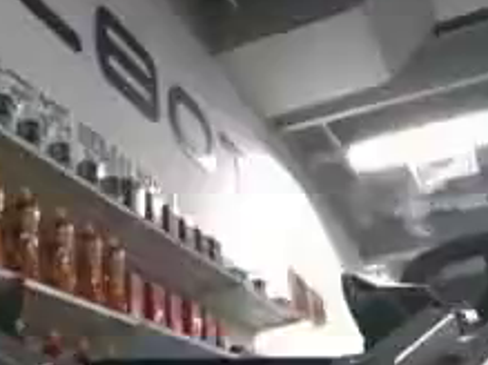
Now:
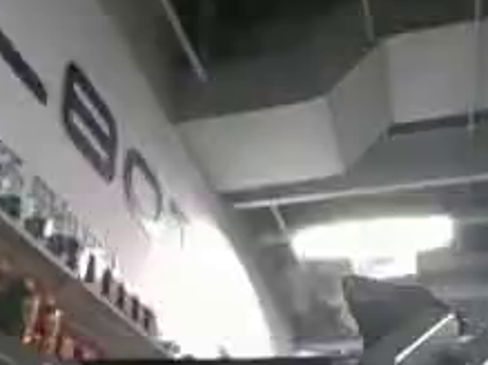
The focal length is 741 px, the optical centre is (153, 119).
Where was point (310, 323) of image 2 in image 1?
[376, 237]
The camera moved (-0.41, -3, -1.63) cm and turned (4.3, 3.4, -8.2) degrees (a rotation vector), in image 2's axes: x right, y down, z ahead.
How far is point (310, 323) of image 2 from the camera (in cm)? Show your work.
Match in image 1: (376, 237)
Lens distortion: small
Without the rotation = (376, 237) rotated by (-4.3, -3.4, 8.2) degrees = (309, 320)
Shift in y = 320 - 323 = -3 px, too small to triangulate
Estimated depth ≈ 436.4 cm
